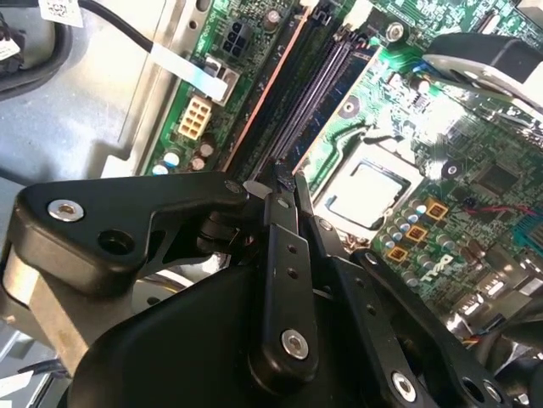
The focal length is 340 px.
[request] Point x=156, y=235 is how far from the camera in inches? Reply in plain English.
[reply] The depth of point x=156, y=235 is 3.6 in.
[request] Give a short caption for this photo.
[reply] Black gripper over a computer motherboard
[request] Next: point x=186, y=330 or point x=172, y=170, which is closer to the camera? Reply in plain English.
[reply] Between point x=186, y=330 and point x=172, y=170, the one that comes first in depth is point x=186, y=330.
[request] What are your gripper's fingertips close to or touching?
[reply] They are at the end of the memory slots on the green circuit board, though it's hard to tell whether they are gripping anything.
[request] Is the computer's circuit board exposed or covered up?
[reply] The circuit board is exposed, with its components in view.
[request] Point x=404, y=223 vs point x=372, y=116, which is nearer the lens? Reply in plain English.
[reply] Of point x=404, y=223 and point x=372, y=116, the one in front from the camera's view is point x=372, y=116.
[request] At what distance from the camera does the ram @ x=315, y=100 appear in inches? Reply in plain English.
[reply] The z-distance from the camera to the ram @ x=315, y=100 is 6.4 in.
